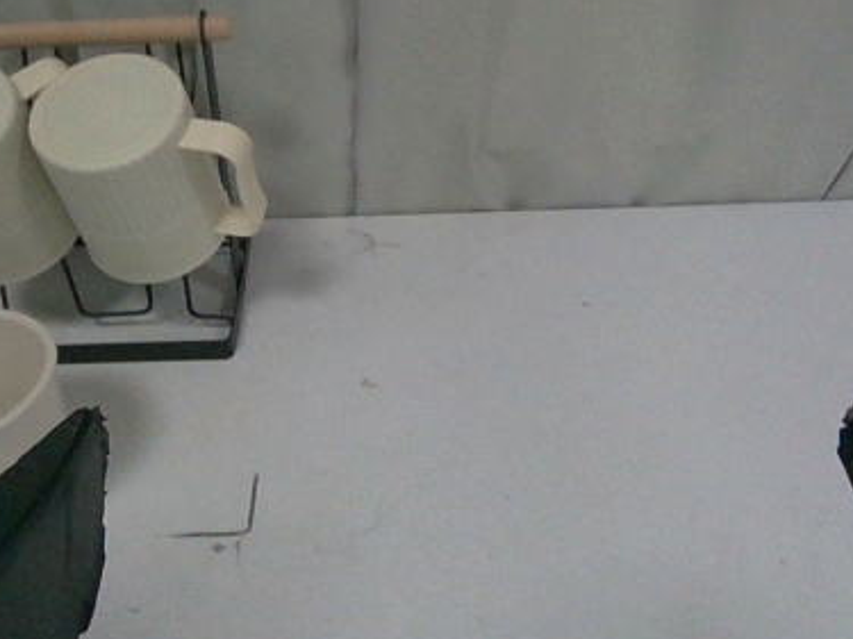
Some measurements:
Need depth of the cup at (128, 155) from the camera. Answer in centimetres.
40.8
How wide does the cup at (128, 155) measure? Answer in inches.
3.3
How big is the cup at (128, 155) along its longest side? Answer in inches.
4.6
